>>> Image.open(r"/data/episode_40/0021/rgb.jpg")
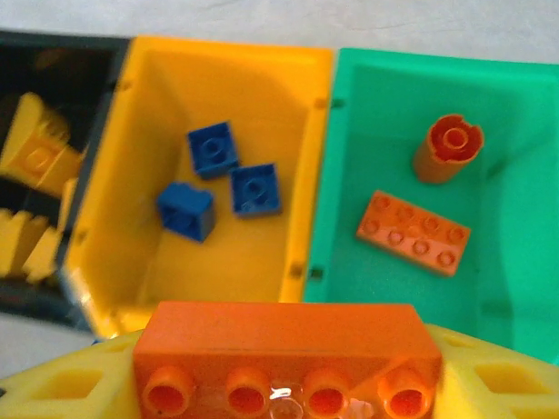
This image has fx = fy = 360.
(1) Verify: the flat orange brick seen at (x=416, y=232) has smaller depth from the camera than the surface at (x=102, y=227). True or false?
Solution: False.
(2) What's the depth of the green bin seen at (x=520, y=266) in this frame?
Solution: 185 millimeters.
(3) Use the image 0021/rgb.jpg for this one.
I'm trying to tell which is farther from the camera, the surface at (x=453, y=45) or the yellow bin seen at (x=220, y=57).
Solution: The surface at (x=453, y=45).
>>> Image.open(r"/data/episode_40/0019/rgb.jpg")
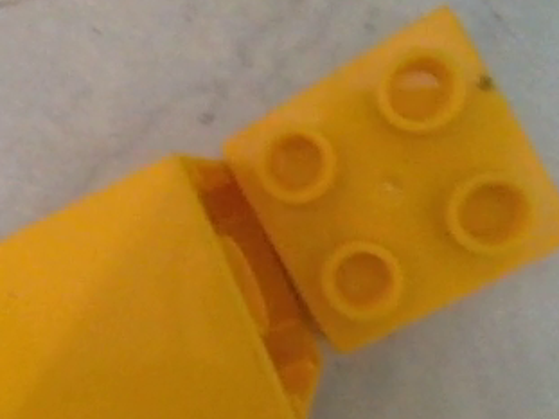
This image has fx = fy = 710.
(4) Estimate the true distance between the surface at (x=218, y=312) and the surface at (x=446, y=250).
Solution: 31 millimeters.
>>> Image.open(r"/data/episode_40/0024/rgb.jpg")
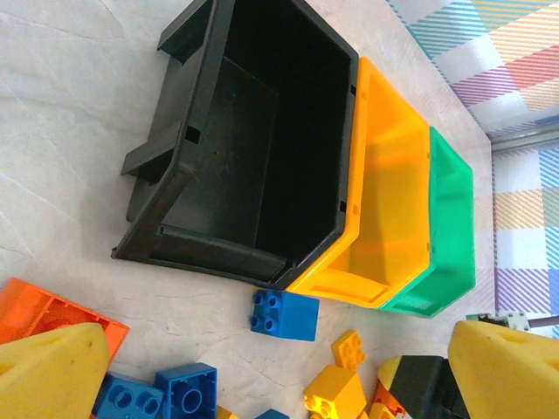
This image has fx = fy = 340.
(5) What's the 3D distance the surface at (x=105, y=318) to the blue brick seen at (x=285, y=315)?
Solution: 118 millimeters.
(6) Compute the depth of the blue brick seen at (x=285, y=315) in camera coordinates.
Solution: 242 millimeters.
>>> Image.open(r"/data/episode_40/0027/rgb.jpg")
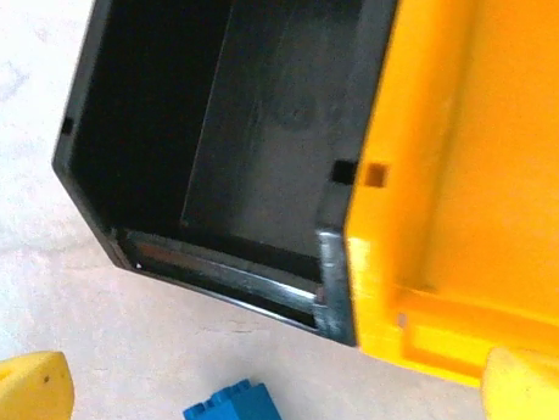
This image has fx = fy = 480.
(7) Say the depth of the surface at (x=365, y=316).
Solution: 155 millimeters.
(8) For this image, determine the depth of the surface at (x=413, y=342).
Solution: 161 millimeters.
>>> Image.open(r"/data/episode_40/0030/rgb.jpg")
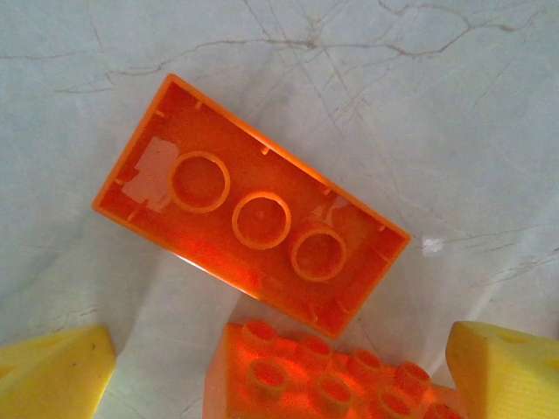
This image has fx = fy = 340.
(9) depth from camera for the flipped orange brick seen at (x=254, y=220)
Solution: 79 millimeters.
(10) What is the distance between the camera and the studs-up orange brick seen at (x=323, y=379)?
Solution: 78 millimeters.
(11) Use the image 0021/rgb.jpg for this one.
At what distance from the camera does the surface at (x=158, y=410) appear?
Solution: 71 millimeters.
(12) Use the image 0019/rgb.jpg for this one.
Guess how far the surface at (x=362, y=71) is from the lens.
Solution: 89 millimeters.
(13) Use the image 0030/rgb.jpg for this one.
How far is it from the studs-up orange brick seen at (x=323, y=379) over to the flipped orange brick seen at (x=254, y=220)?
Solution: 40 millimeters.
